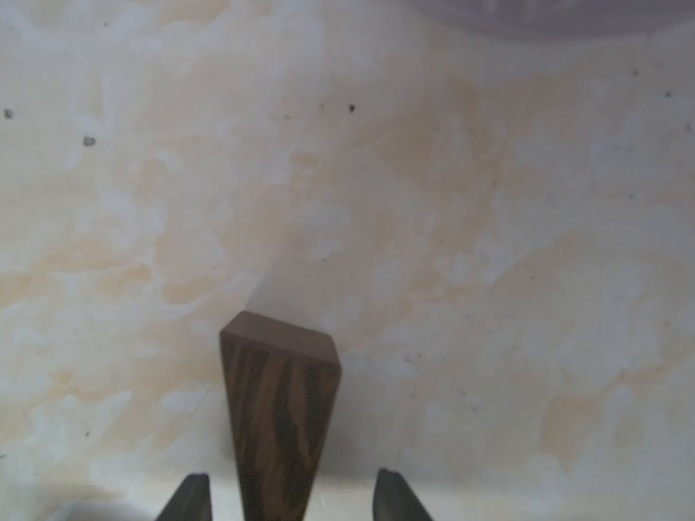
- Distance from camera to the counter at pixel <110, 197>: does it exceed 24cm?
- no
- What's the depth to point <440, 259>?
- 10.6cm
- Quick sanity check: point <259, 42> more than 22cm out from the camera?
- no
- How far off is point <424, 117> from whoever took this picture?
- 10.5cm
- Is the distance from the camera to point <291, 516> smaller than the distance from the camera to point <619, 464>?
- yes
